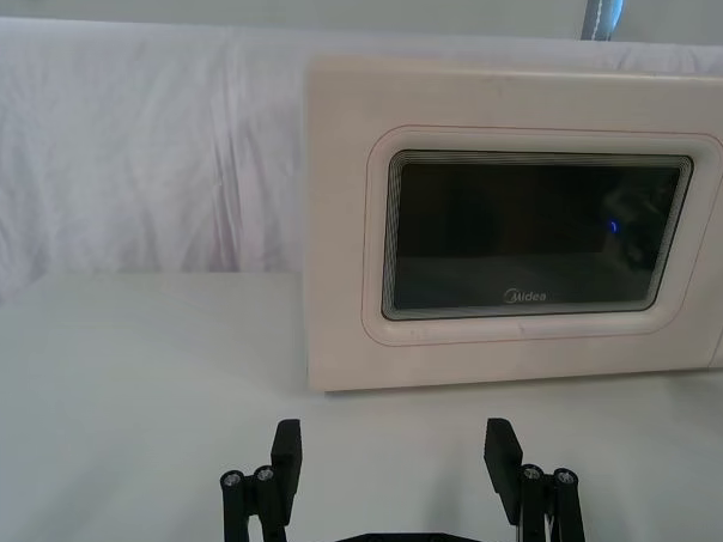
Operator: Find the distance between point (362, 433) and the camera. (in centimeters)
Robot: 35.2
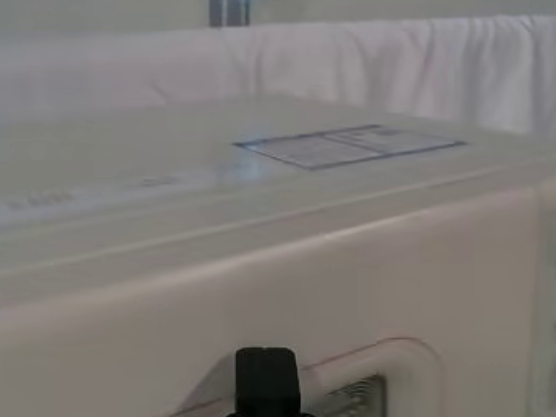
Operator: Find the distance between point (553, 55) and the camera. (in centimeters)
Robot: 77.4
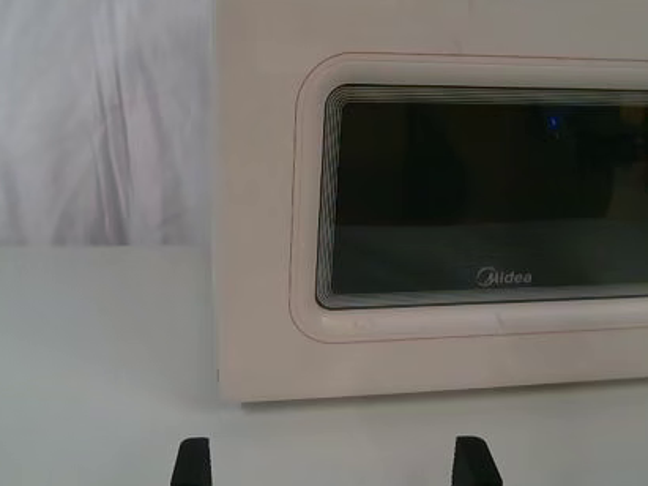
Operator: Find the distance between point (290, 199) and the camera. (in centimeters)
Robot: 32.1
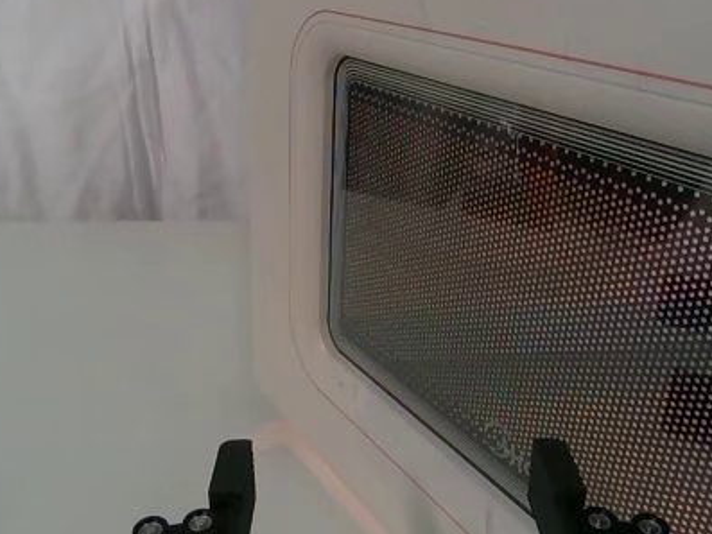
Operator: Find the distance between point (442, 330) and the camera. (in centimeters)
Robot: 25.6
